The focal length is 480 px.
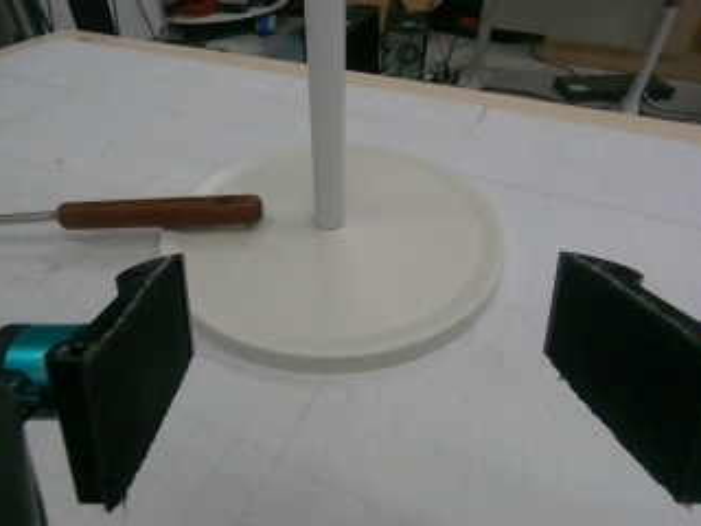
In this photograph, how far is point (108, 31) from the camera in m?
1.39

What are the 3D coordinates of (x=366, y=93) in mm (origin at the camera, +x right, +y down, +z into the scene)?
(16, -172, 483)

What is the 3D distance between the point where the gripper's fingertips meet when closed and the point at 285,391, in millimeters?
123

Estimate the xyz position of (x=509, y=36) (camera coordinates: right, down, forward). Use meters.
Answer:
(0.863, -1.241, 2.651)

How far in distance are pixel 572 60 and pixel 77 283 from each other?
2.58 metres

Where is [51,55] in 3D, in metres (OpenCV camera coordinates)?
(-0.381, -0.264, 0.577)

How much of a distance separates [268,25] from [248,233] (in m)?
3.07

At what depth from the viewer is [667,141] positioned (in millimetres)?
411

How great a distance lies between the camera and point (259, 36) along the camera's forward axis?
2904 mm

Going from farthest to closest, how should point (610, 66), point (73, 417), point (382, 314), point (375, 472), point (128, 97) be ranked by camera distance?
point (610, 66)
point (128, 97)
point (382, 314)
point (375, 472)
point (73, 417)

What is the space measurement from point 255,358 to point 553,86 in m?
2.31

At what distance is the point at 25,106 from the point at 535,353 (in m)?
0.52

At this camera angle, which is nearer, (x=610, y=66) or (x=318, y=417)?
(x=318, y=417)

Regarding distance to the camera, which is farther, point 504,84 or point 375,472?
point 504,84

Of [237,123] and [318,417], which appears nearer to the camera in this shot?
[318,417]

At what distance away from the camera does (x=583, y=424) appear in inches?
8.34

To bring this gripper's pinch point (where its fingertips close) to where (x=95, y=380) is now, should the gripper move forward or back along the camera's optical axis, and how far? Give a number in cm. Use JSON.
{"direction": "back", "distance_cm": 5.0}

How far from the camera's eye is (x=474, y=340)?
24.4cm

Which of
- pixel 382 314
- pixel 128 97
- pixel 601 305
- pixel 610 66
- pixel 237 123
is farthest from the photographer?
pixel 610 66

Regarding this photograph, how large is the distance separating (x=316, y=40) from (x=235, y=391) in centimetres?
16.9

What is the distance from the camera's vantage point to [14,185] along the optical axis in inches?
13.74

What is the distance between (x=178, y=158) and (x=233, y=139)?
0.05 m

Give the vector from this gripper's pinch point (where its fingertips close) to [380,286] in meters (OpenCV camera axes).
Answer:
(0.014, 0.006, 0.142)

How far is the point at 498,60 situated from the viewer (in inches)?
96.18

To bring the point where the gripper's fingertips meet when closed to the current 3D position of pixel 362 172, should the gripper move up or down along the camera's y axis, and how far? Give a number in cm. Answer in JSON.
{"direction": "up", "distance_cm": 7.1}

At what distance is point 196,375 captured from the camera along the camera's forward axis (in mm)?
223

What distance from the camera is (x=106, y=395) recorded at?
6.6 centimetres
